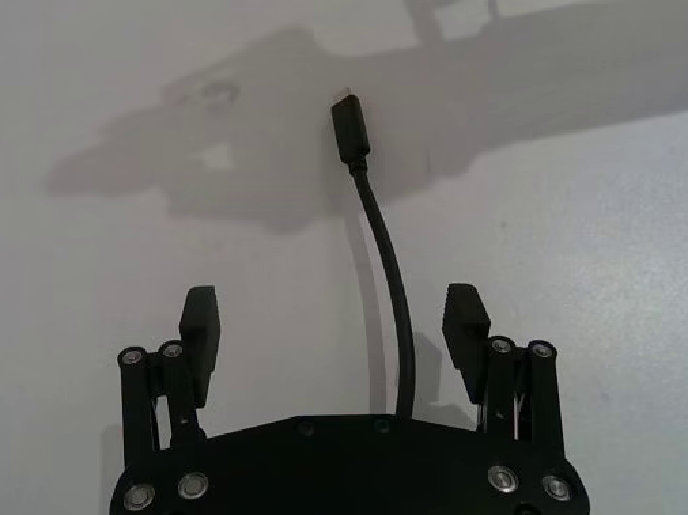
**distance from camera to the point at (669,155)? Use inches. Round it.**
9 in

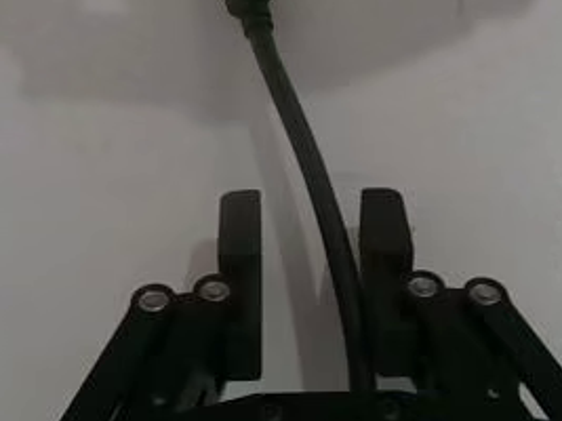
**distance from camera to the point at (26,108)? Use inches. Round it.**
8 in

